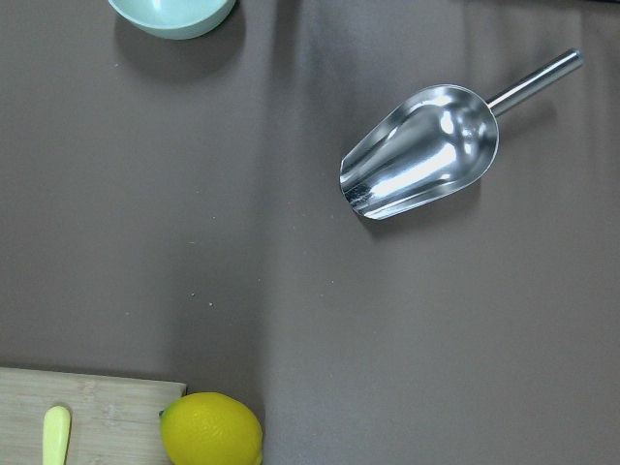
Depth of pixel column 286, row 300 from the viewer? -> ~423 mm
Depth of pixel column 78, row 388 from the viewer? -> ~403 mm
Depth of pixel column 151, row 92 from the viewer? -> ~450 mm
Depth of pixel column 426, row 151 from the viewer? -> ~409 mm
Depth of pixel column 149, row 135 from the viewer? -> ~444 mm
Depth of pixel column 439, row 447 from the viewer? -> ~406 mm
